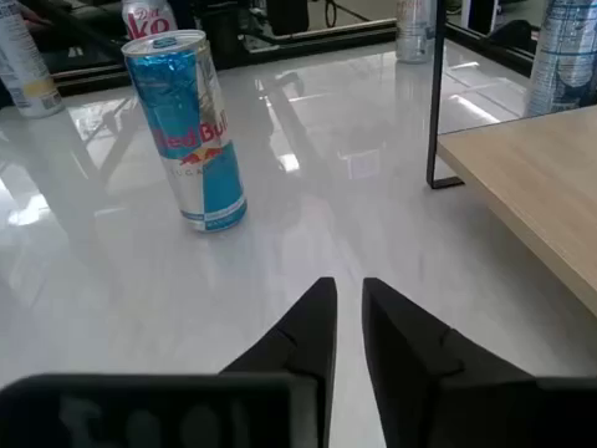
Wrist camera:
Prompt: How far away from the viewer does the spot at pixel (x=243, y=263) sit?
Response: 283 mm

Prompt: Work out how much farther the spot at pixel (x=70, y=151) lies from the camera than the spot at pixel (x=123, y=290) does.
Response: 212 mm

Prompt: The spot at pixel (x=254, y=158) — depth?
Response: 410 mm

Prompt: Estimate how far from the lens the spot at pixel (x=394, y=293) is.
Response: 93 mm

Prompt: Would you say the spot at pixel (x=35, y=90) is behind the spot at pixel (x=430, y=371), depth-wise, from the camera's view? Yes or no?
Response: yes

